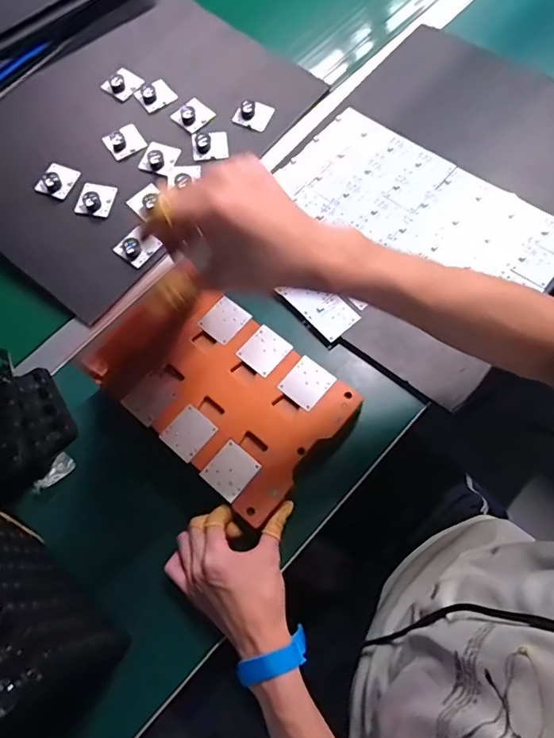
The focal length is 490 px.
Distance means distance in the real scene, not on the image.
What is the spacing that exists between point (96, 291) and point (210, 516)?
0.320 meters

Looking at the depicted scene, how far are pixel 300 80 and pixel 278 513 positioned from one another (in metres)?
0.602

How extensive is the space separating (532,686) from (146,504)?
0.385 m

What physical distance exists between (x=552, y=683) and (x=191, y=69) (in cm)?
78.7

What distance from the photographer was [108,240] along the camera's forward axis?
2.084 feet

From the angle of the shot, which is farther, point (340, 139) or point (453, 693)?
point (340, 139)

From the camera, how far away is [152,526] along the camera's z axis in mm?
527

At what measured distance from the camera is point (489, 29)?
1064mm

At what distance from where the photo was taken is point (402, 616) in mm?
518

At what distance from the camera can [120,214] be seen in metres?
0.645

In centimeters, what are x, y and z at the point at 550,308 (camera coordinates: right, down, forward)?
(22.0, -4.9, 39.7)

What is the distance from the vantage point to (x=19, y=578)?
412 millimetres

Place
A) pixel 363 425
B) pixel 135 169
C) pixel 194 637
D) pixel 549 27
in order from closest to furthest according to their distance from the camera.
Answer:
1. pixel 194 637
2. pixel 363 425
3. pixel 135 169
4. pixel 549 27

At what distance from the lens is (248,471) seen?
490 millimetres

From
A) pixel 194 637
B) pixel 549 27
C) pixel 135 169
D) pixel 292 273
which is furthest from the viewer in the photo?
pixel 549 27

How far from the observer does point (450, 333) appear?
0.408 meters

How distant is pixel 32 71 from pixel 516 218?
2.299ft

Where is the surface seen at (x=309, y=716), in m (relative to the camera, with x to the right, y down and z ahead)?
(0.027, 0.292, 0.415)

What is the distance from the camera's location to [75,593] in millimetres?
471

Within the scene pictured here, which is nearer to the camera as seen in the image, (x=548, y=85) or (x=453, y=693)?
(x=453, y=693)

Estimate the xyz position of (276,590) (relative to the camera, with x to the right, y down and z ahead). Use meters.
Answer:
(0.000, 0.201, 0.448)

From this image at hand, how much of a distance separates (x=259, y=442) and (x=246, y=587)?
0.447 feet
